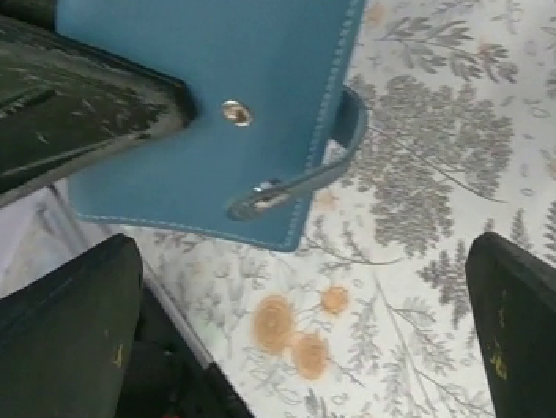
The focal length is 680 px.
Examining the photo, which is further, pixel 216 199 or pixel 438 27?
pixel 438 27

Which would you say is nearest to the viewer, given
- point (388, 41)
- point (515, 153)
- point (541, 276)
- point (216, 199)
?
point (541, 276)

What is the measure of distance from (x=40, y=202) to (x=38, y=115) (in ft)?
1.959

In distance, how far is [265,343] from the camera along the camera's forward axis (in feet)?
1.537

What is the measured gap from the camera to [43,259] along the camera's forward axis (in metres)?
0.716

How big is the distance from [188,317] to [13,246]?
323mm

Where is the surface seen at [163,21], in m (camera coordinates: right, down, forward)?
(-0.029, -0.047, 0.169)

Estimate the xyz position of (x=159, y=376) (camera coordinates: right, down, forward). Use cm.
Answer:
(-8.4, 11.8, 49.9)

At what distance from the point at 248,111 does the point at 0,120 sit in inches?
2.65

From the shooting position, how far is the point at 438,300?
1.240ft

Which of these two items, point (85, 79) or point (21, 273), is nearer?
point (85, 79)

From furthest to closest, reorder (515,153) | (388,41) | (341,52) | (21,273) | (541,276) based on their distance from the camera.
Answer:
(21,273), (388,41), (515,153), (341,52), (541,276)

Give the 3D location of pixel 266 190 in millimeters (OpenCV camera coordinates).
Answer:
(-3, -6, 196)

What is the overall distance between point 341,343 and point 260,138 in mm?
260

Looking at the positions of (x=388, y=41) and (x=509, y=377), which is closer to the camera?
(x=509, y=377)

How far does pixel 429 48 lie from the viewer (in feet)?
1.363

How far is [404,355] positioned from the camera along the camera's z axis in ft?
1.274

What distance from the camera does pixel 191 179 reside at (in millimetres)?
203

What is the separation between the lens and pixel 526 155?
35.6cm

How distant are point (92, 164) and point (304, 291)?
278 mm

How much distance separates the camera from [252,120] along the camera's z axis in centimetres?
18.3

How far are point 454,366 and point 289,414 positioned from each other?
0.407 ft

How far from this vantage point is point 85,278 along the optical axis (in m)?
0.117
